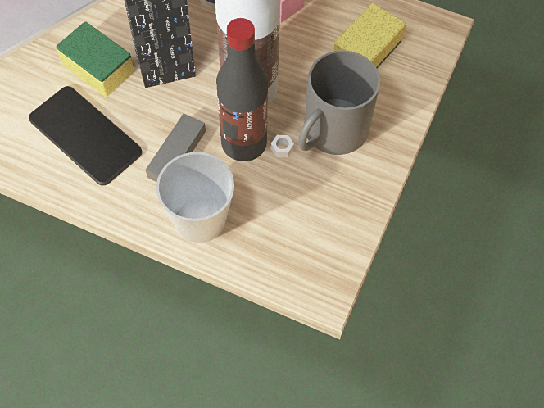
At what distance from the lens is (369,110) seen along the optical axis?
100.1 cm

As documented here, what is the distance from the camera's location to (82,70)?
1089mm

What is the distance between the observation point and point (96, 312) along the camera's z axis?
1650 mm

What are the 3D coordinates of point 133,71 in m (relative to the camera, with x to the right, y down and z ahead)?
(-0.189, -0.180, 1.120)

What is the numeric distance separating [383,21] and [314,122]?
0.22 meters

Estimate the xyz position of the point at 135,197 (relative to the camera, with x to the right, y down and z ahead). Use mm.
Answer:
(-172, -9, 1040)

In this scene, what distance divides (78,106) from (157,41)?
146 mm

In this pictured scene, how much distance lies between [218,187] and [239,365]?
69.1cm

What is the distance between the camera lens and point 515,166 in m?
1.81

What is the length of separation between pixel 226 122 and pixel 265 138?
0.08 meters

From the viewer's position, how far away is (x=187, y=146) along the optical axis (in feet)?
3.44

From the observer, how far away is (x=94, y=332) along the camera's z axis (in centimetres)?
163.1

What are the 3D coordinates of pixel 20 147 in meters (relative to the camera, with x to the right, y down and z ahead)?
(-0.328, -0.073, 1.069)

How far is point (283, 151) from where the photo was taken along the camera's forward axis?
105.7 cm

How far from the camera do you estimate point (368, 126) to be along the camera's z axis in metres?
1.04

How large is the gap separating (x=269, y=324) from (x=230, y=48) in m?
0.86

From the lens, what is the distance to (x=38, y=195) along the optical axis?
3.408 ft
